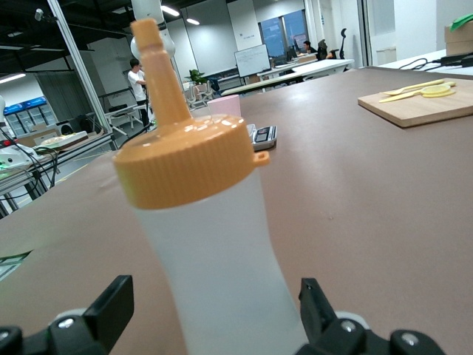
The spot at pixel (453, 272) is 0.0 centimeters above the table.
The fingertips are 6.7 centimeters off the table.
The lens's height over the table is 17.5 centimeters.
